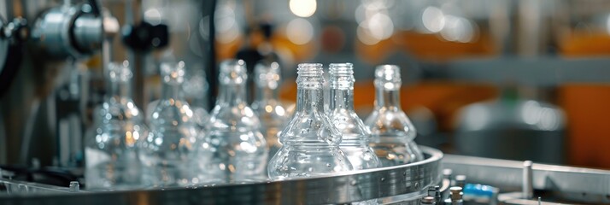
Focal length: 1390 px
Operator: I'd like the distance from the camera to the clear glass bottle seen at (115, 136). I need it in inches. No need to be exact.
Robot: 64 in.
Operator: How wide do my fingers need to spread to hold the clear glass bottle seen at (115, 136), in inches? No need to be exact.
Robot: 3 in.
